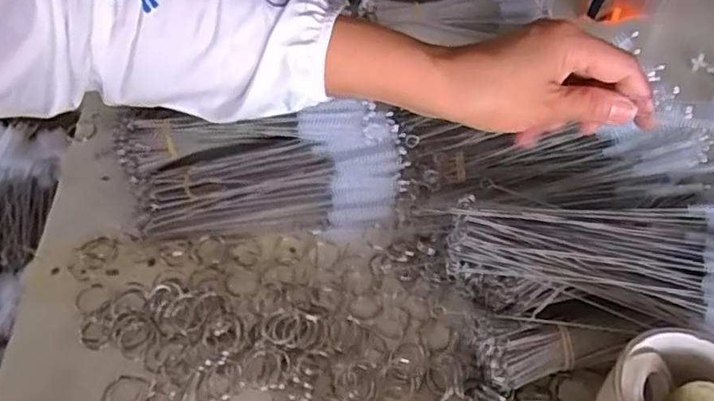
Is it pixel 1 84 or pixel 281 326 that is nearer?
pixel 1 84

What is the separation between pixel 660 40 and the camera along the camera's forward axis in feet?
2.410

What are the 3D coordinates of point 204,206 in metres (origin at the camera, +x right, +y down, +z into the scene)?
(-0.119, 0.004, 0.498)

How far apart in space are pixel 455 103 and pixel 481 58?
0.029 metres

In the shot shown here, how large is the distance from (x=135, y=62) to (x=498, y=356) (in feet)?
0.891

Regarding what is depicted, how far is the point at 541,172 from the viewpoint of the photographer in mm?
476

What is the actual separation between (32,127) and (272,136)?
0.538 meters

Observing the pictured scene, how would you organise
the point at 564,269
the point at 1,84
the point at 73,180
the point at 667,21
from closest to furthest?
the point at 1,84 → the point at 564,269 → the point at 73,180 → the point at 667,21

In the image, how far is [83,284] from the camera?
464 millimetres

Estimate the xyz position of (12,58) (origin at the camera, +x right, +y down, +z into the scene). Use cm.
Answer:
(-16.9, -7.0, 31.2)

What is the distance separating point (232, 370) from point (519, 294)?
7.61 inches

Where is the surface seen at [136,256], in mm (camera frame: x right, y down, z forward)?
(-164, 41, 480)

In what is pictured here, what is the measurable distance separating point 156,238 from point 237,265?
68 mm

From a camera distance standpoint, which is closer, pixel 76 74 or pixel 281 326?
pixel 76 74

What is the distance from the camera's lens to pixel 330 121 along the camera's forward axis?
1.579ft

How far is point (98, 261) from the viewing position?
47.7cm

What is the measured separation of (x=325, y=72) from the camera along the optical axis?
34.7 cm

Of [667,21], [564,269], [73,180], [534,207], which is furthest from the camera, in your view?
[667,21]

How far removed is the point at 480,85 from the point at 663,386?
0.676ft

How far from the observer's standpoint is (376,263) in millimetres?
467

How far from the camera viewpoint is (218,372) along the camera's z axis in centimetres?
41.4

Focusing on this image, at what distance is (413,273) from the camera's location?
458 mm
